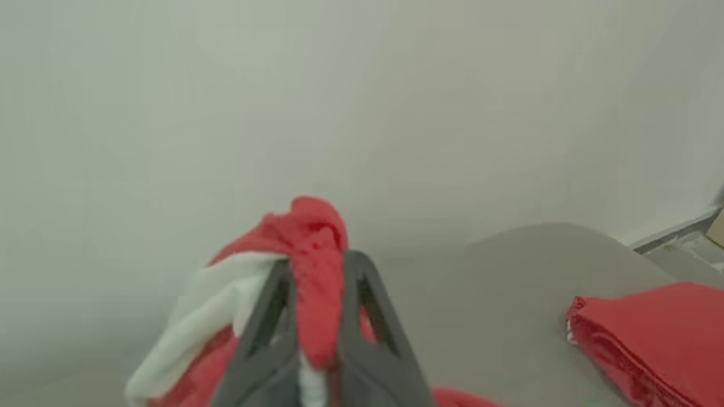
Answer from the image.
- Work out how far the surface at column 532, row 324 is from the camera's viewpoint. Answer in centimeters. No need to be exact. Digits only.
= 46
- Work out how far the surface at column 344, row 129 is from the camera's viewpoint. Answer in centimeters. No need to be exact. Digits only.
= 56
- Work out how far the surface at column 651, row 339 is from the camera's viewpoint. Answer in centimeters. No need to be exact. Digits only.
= 44
